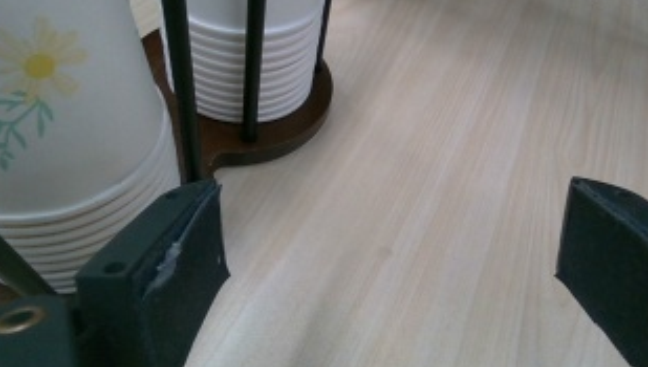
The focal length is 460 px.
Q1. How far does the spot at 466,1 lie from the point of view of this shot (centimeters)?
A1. 35.7

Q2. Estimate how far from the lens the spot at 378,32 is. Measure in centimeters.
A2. 30.8

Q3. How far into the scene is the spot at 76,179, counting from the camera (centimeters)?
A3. 12.4

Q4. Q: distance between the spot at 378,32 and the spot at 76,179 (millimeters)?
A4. 234

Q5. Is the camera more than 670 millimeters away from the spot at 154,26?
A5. no

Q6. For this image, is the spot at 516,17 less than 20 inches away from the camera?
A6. yes

